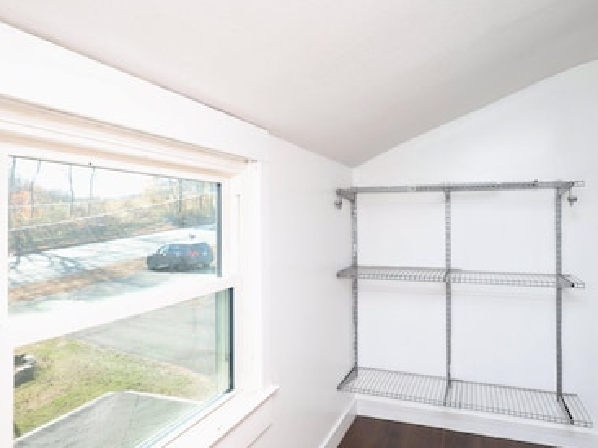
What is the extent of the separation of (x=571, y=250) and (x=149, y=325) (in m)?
2.15

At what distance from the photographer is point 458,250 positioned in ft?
6.86

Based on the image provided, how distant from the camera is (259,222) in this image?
4.89ft

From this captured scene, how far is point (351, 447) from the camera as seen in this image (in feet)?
7.03

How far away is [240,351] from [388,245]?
1229 millimetres

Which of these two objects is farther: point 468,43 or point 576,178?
point 576,178

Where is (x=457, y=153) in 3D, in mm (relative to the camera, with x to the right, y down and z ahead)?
(1048, -459, 2076)

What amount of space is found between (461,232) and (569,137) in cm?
84

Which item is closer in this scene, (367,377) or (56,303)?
(56,303)

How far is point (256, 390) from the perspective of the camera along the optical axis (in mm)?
1502

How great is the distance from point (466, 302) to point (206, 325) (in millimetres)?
1574

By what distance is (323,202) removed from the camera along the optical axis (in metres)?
2.03

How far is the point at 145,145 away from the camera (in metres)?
1.06

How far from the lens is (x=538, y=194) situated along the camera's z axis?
1.86 m

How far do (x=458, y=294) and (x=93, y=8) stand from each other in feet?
7.09

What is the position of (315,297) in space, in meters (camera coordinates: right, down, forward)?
(0.12, 0.40, 1.94)

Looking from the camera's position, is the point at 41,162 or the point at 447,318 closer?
the point at 41,162

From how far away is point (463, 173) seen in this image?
6.76 ft

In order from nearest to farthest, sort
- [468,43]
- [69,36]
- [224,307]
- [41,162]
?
[69,36]
[41,162]
[468,43]
[224,307]

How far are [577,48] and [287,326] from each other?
6.61 ft

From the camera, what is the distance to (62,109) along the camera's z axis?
83 cm

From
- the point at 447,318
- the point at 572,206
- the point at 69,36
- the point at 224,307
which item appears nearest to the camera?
the point at 69,36

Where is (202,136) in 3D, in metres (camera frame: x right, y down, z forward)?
(-0.28, -0.28, 1.17)
